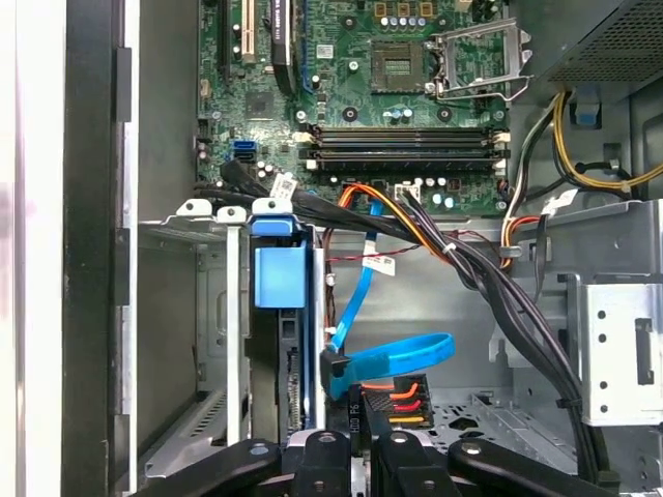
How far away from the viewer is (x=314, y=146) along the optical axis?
31.3cm

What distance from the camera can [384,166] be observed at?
0.980 ft

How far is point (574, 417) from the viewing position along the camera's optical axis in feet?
0.66

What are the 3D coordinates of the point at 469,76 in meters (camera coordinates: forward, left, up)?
(0.324, -0.112, 0.141)

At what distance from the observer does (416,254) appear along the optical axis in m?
0.34

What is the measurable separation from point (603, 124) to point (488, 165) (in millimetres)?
120

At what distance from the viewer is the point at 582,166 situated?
331 mm

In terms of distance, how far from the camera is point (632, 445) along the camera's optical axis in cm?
19.5

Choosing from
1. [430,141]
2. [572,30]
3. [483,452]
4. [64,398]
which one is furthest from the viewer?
[430,141]

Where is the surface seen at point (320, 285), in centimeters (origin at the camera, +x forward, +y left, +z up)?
(18.9, 0.4, -1.5)

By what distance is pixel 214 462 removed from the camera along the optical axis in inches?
3.95

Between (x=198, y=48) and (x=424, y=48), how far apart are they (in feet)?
0.59

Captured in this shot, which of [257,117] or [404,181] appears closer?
[404,181]

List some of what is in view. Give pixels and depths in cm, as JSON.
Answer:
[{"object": "disk", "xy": [282, 393], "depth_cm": 18.2}]

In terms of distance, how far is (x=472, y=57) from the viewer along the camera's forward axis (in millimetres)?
325

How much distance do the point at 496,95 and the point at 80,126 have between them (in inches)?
11.20

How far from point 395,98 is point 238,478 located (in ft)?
0.98

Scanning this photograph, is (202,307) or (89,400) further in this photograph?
(202,307)
